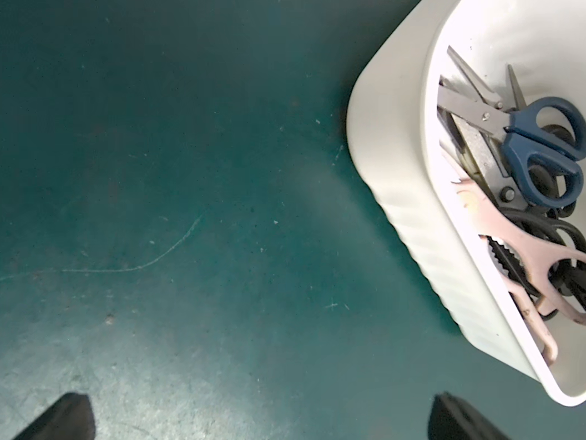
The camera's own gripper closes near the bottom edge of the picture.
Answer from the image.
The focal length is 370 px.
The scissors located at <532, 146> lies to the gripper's right.
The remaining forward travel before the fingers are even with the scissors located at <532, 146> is 153 millimetres.
